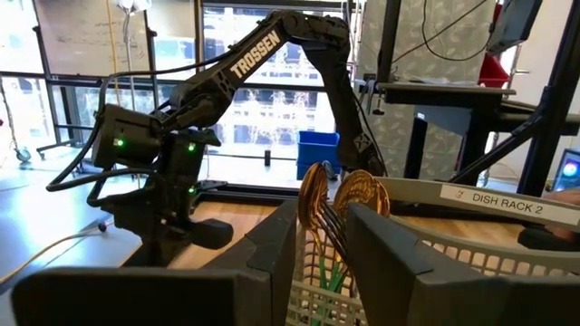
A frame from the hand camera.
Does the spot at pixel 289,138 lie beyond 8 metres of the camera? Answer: No.
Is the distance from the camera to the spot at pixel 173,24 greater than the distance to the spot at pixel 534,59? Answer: Yes.
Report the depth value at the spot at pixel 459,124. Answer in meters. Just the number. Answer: 1.09
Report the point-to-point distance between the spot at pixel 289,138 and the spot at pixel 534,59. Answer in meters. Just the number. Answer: 2.34
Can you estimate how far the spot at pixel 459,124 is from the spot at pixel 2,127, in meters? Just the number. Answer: 4.06
